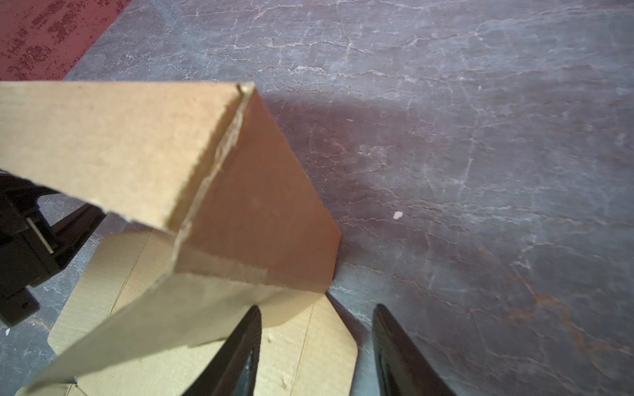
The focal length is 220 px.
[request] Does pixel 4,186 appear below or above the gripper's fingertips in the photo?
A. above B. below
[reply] A
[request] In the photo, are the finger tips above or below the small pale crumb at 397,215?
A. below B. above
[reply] A
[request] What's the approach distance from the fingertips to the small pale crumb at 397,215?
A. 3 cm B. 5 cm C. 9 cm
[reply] C
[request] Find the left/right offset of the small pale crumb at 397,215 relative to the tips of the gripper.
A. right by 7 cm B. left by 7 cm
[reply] A
